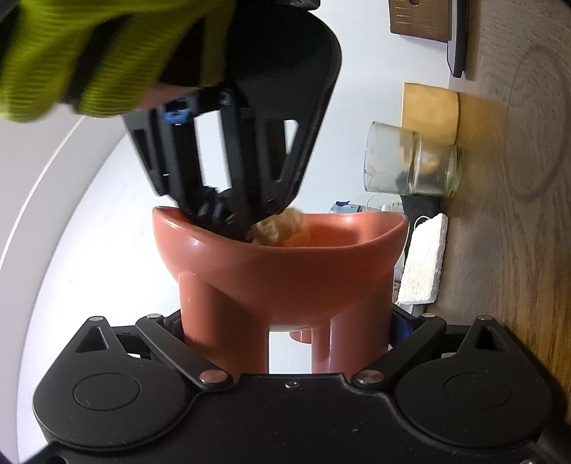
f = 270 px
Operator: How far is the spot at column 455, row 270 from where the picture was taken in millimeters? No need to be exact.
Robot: 261mm
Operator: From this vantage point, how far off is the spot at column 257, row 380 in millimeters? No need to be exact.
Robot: 65mm
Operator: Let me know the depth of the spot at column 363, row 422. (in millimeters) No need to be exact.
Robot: 48mm
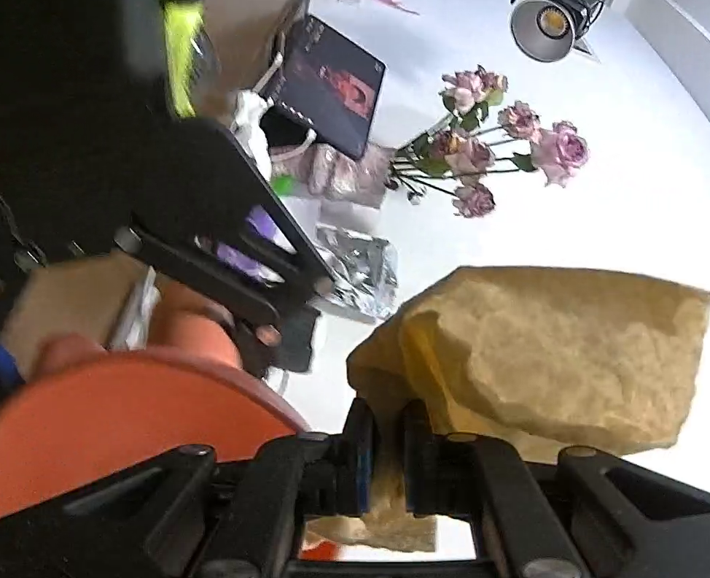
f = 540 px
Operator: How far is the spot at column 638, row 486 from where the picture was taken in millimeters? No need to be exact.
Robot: 77mm
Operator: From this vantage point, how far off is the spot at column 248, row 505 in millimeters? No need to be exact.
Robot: 74mm
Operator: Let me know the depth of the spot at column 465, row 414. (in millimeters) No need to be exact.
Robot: 116mm
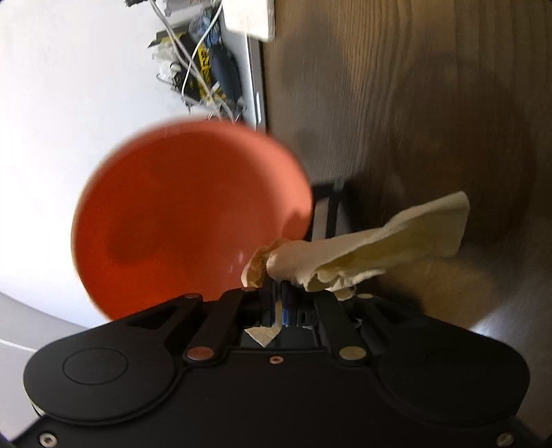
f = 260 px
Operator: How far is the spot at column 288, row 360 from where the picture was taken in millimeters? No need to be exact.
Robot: 56mm
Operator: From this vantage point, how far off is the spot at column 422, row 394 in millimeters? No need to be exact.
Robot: 40mm
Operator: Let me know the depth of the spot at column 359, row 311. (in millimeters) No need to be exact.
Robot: 83mm
